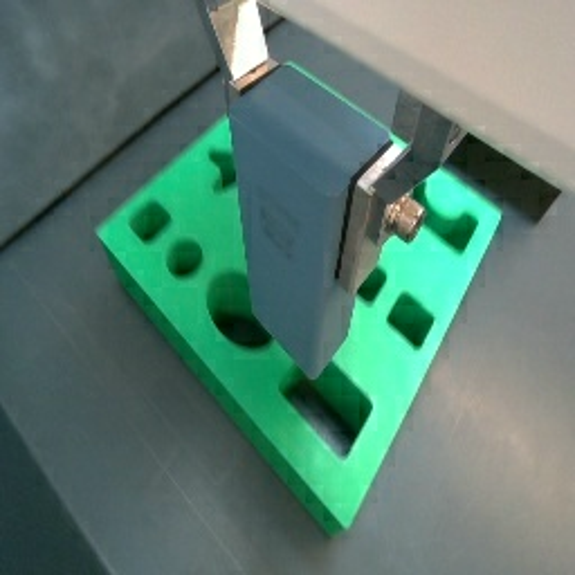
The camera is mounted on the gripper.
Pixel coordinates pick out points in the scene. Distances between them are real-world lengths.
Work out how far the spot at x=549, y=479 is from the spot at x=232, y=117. 28.5 cm
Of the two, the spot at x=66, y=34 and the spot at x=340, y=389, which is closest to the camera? the spot at x=340, y=389
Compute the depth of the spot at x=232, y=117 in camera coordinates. 12.3 cm
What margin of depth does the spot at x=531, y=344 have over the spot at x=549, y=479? 4.4 cm
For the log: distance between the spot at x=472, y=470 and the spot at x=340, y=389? 10.8 cm
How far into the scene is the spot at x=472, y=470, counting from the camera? 25.0 cm
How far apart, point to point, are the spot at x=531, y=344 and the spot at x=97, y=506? 34.5 cm
